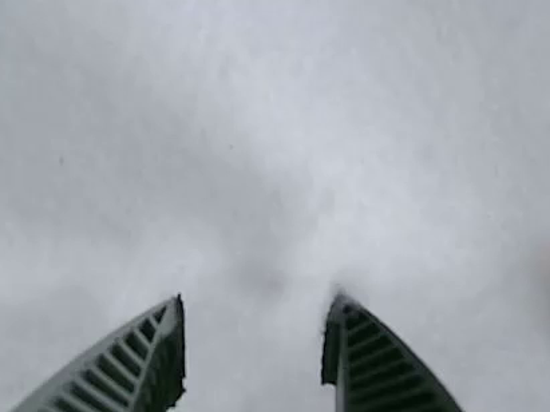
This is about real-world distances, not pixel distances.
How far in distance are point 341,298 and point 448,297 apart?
0.088 feet

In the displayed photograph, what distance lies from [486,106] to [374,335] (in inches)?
2.72

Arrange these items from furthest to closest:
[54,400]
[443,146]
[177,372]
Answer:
[443,146], [177,372], [54,400]

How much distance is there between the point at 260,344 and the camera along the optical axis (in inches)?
5.88

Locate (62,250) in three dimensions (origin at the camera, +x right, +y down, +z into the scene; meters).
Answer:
(-0.051, 0.011, 0.141)

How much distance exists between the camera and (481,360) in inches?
6.20

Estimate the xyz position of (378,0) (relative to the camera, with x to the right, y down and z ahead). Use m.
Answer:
(0.024, -0.049, 0.147)

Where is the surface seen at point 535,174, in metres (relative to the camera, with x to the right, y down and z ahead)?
(0.064, -0.008, 0.156)

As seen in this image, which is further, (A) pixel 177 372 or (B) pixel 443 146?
(B) pixel 443 146

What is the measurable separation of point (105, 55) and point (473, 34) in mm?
88

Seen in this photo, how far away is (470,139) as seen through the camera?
0.502 feet

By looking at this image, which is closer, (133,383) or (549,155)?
(133,383)

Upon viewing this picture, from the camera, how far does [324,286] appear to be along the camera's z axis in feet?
0.494

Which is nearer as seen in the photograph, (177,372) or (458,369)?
(177,372)

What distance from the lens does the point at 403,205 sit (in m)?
0.152

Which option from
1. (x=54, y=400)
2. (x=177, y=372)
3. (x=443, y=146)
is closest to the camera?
(x=54, y=400)

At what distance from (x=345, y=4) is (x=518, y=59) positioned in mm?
44

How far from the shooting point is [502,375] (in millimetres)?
158

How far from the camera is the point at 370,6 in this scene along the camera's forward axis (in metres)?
0.147

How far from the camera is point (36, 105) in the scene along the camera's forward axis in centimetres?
13.8

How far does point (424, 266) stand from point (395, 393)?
0.192 ft

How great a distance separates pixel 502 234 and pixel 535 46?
4.6cm

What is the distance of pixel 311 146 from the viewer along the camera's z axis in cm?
14.8
